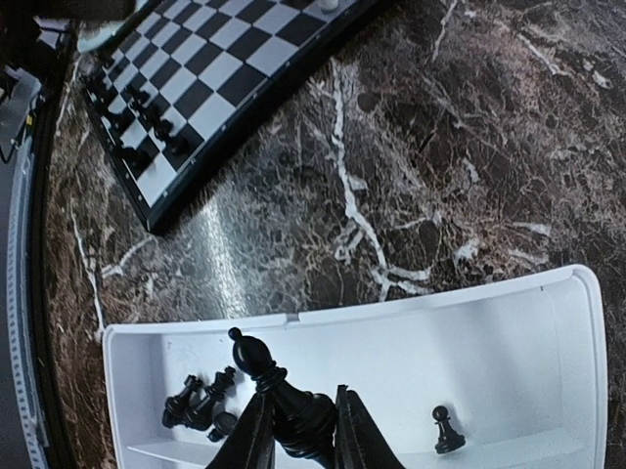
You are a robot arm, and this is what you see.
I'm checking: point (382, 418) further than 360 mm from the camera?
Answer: no
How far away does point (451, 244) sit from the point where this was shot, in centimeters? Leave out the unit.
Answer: 16.9
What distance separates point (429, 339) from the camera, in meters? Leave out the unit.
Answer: 0.157
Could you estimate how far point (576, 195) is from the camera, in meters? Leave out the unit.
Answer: 0.147
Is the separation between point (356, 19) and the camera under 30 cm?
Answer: yes
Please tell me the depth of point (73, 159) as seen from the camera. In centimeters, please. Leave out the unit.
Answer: 32.6
